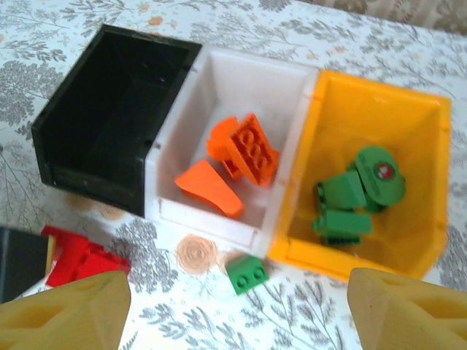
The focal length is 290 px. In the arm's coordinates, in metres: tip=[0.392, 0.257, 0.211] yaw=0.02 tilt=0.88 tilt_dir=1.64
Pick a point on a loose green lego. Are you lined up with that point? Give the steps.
Loose green lego: at (246, 274)
Spot straight below the gripper: (249, 300)
Gap right in the image ≈ -0.002 m
Gap up in the image ≈ 0.020 m
Image right, in the arm's axes = (cos(yaw), sin(yaw)) = (cos(0.02), sin(0.02)) = (1.000, 0.020)
Image up, in the arm's axes = (-sin(yaw), cos(yaw)) = (-0.020, 1.000)
Move = gap right × image right + gap up × image up = -0.002 × (1.000, 0.020) + 0.020 × (-0.020, 1.000) = (-0.002, 0.020) m
Goal = tip + move = (0.392, 0.257) + (-0.002, 0.020) = (0.390, 0.277) m
Distance to move = √((-0.002)² + 0.020²) = 0.02010 m
Lined up (within 0.02 m)? 0.02010 ≥ 0.02, so no
